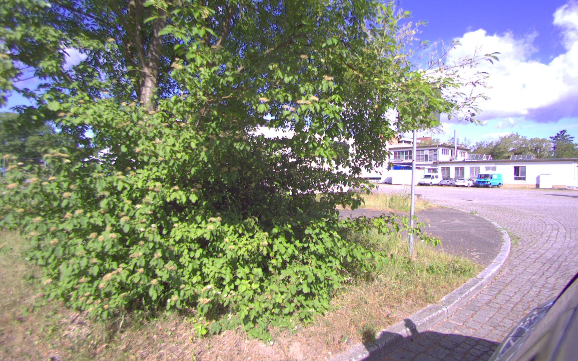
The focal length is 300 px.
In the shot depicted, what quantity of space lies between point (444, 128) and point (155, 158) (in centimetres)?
323

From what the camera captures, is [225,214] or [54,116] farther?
[225,214]

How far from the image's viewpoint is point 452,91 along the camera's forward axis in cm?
196

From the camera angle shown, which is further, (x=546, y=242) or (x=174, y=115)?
(x=546, y=242)

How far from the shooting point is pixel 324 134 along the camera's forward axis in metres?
2.51

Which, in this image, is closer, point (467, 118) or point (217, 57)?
point (217, 57)

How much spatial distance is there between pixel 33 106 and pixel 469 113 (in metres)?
3.67

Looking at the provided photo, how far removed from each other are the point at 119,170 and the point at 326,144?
72.3 inches

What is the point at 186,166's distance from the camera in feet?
8.35

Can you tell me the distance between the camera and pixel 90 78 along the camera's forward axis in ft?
10.5

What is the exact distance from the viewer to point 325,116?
2330 mm

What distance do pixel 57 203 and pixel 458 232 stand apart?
8081 millimetres

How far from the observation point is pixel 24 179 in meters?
2.18

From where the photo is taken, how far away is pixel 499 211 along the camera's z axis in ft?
43.4

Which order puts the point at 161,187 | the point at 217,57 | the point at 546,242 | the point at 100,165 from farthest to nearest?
the point at 546,242 → the point at 161,187 → the point at 100,165 → the point at 217,57

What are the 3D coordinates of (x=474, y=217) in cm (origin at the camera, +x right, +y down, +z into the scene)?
(664, 137, 1045)

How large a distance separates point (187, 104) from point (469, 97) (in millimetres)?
2501

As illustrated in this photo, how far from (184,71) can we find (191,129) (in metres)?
0.85

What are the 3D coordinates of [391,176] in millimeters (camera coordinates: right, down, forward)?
(21543, -185, 60386)

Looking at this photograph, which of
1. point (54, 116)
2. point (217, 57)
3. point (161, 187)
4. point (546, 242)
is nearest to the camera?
point (217, 57)

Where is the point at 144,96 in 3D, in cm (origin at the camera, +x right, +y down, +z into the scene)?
(-182, -101, 387)

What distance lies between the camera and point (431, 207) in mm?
13203

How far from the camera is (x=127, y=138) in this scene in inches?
97.2
